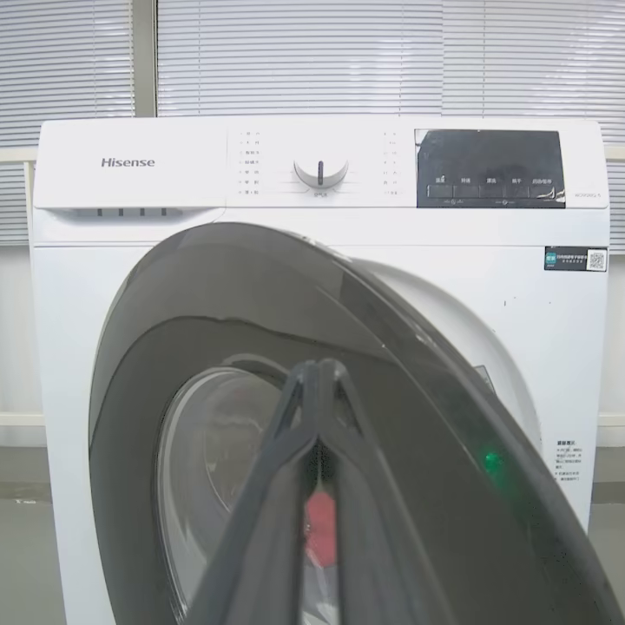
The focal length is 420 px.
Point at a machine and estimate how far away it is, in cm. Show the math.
Pixel: (362, 250)
Endpoints: (41, 371), (600, 368)
Size in pixels = √((600 − 41)² + (371 − 368)²) = 559 px
Physical size ≈ 59.1 cm
Distance = focal length × physical size ÷ size in pixels = 420 × 59.1 ÷ 559 = 44.4 cm
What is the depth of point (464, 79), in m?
1.212
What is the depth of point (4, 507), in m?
1.218
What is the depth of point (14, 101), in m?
1.171
